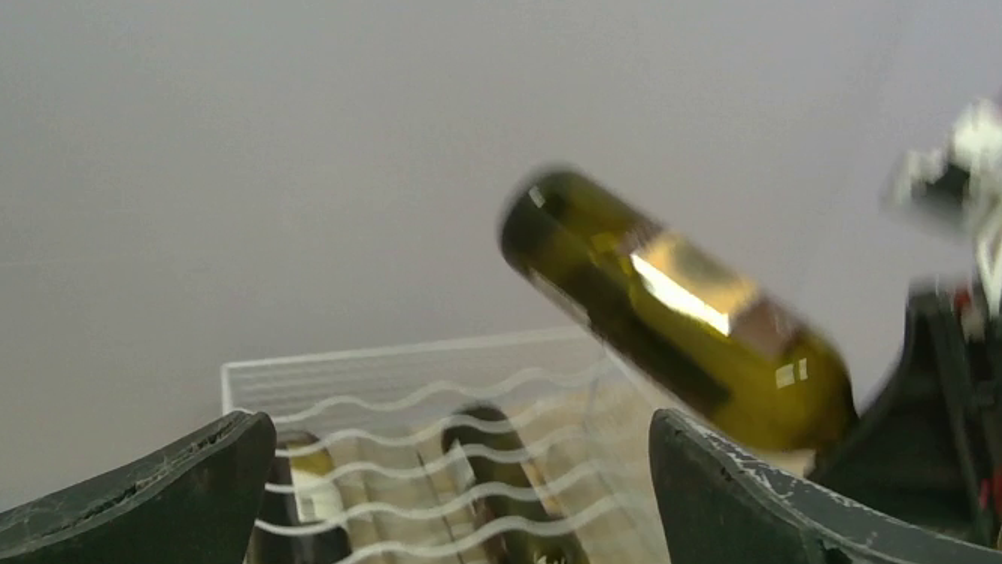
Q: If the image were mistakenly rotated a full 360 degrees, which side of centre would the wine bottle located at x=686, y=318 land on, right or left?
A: right
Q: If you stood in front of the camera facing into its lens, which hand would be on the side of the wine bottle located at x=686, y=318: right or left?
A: left
